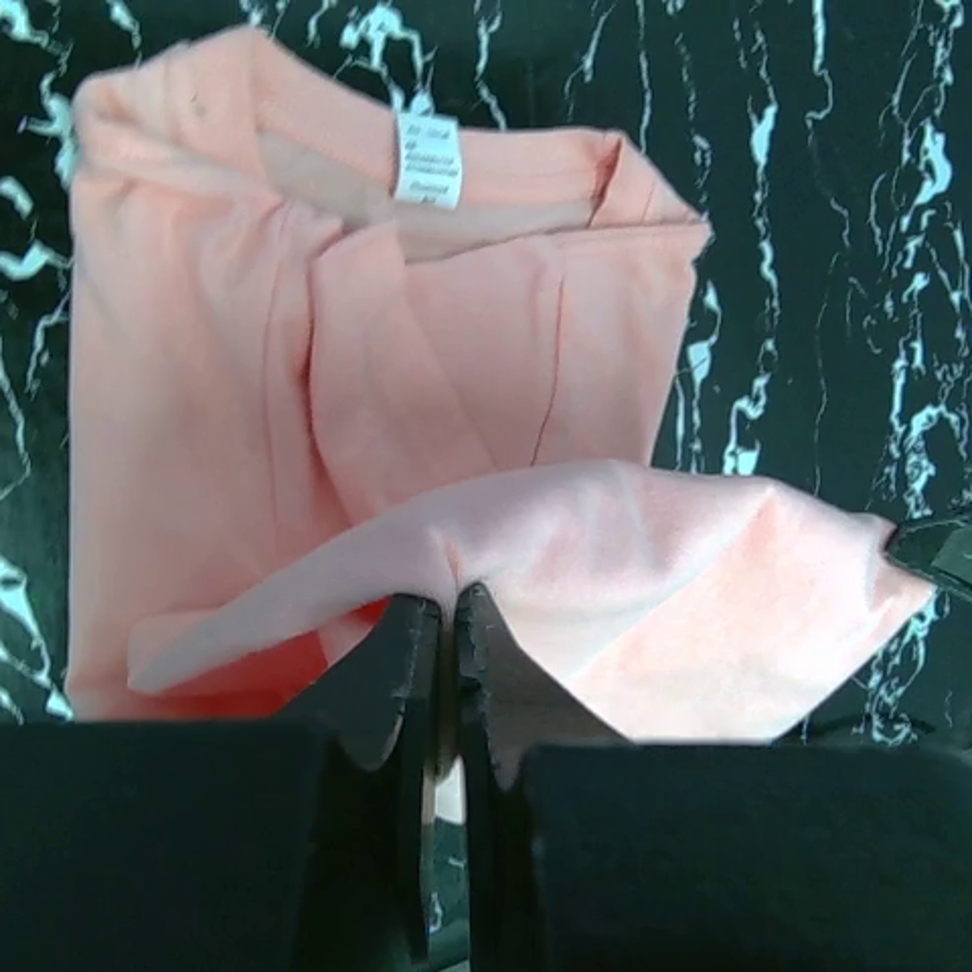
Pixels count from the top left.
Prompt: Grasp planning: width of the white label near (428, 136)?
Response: 0.024 metres

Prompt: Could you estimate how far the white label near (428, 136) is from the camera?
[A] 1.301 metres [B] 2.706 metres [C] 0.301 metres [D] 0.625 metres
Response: [C]

